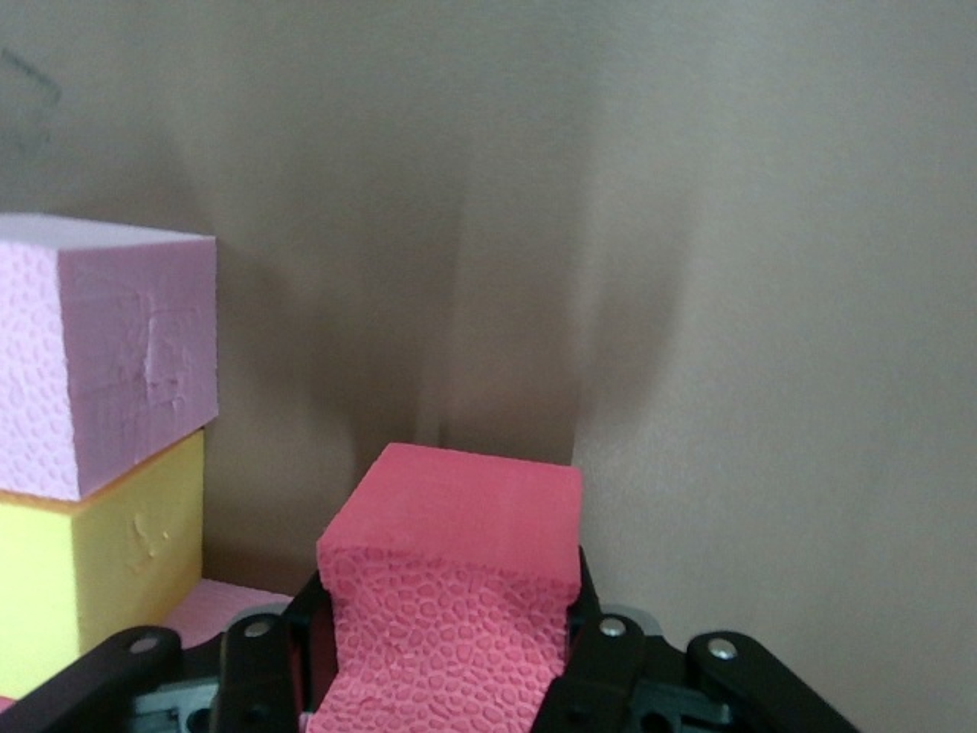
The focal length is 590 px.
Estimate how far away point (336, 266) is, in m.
0.182
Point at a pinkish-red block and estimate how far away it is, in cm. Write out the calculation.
Pixel: (449, 561)
Edge pixels: (326, 587), (573, 599)
Apparent size = sqrt((573 - 326)^2 + (599 - 587)^2) = 247 px
Real size ≈ 5.4 cm
Distance from the camera = focal length * real size / apparent size = 590 * 5.4 / 247 = 12.9 cm
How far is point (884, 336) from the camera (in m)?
0.172
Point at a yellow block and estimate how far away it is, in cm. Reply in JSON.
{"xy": [99, 565], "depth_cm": 15.6}
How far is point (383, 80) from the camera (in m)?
0.166
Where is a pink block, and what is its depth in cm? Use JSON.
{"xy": [107, 304], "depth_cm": 14.0}
